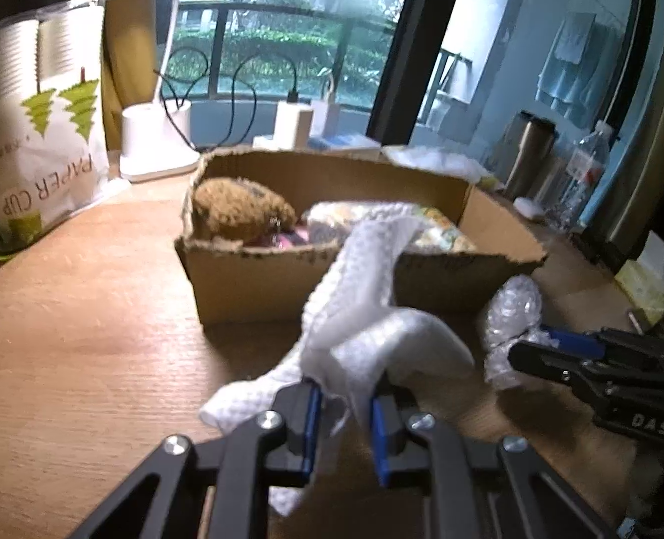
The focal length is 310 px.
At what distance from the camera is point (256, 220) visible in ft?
0.542

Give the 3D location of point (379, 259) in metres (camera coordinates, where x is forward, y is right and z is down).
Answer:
(0.112, 0.018, -0.004)

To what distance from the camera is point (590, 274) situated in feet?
1.175

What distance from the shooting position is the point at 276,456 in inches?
2.68

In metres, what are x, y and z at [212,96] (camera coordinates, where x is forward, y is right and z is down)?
(1.563, -0.737, -1.071)

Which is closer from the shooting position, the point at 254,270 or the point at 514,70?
the point at 254,270

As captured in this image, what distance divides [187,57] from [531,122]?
1816 mm

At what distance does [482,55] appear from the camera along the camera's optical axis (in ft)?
5.317

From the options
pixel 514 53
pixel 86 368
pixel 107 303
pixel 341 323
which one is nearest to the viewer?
pixel 341 323

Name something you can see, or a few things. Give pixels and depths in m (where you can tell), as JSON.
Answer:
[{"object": "cardboard box", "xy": [255, 284], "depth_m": 0.154}, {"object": "paper cup pack", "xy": [45, 130]}, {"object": "white waffle cloth", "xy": [370, 284], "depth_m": 0.104}]

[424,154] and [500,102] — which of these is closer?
[424,154]

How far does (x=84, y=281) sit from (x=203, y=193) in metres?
0.125

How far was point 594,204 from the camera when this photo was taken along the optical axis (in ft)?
2.487

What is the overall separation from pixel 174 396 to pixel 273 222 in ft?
0.391

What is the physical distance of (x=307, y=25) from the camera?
137.3cm

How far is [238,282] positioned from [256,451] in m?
0.099

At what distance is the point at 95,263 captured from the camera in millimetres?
193

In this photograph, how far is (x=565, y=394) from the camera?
188 millimetres
